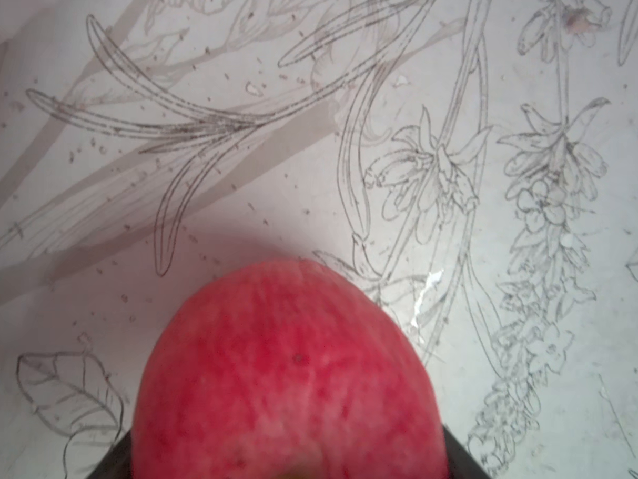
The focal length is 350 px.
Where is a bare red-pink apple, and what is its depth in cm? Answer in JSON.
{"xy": [287, 435], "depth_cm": 6.1}
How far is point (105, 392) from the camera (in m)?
0.130
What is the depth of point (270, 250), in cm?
13.2
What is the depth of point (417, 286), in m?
0.140
